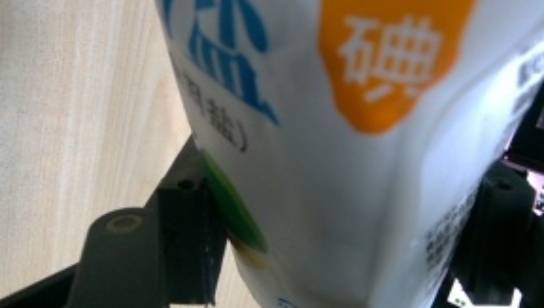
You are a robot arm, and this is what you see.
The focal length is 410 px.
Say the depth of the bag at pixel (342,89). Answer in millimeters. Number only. 48
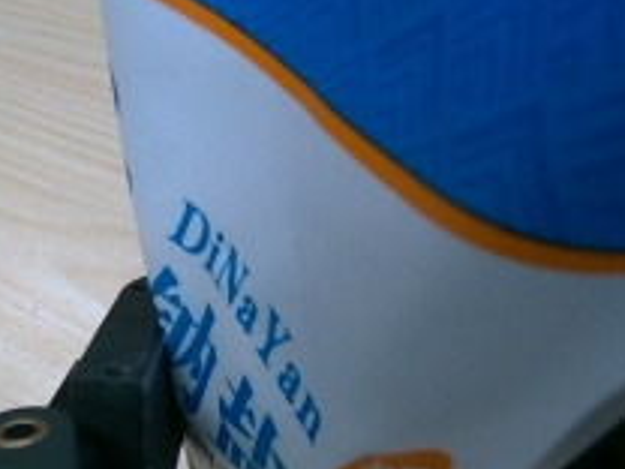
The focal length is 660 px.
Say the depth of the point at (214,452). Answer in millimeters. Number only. 79
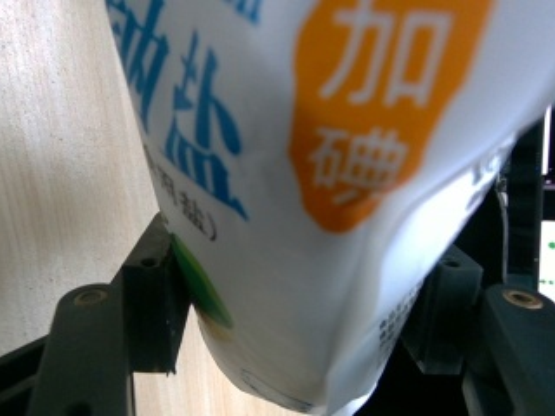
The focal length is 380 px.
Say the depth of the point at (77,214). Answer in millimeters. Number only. 147
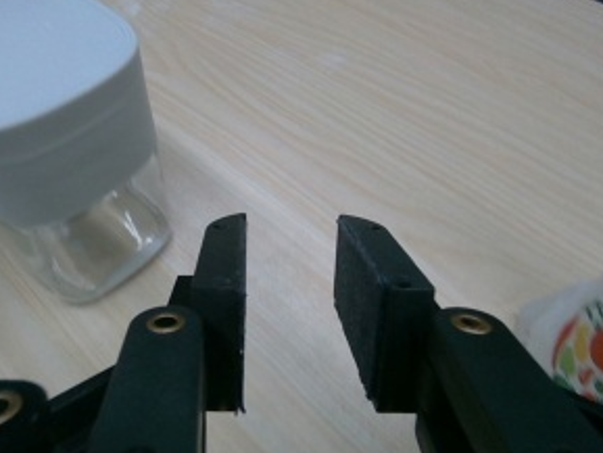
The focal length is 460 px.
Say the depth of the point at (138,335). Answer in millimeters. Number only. 66
